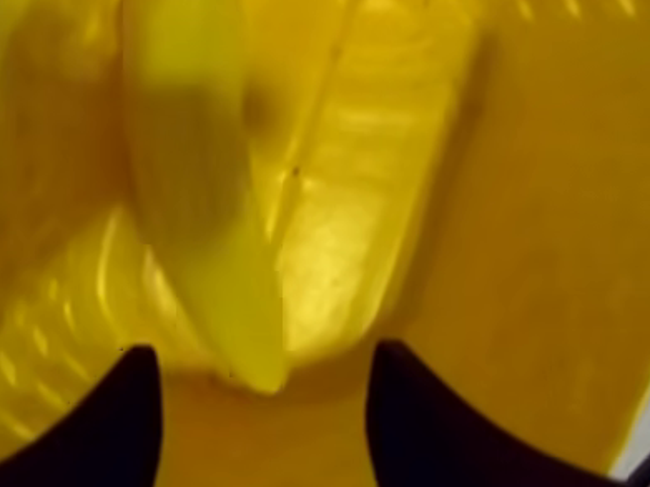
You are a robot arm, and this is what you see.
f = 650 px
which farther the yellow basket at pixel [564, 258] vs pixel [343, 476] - pixel [343, 476]
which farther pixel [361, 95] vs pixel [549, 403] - pixel [361, 95]
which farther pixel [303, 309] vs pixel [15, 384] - pixel [303, 309]
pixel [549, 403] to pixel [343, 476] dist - 8 cm
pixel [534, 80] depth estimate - 22 cm
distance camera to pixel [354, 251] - 26 cm
